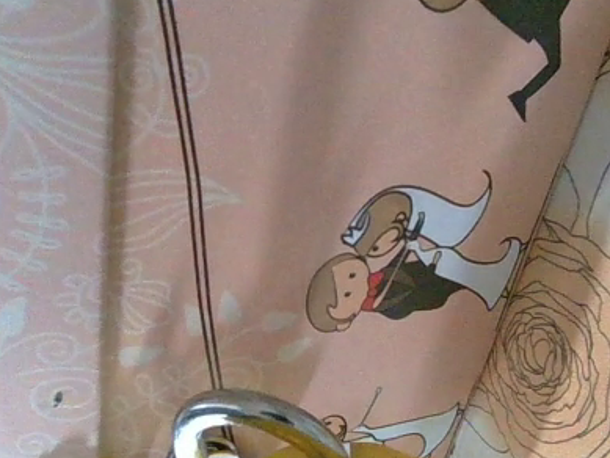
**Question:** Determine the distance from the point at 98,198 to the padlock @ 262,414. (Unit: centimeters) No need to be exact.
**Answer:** 3

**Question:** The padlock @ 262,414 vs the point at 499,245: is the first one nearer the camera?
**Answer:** Yes.

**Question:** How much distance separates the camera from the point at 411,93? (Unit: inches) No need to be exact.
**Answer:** 3

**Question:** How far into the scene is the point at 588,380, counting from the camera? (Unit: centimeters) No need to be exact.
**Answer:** 9

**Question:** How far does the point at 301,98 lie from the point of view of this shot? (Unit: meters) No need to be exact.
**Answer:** 0.07

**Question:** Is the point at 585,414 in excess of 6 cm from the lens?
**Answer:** Yes.

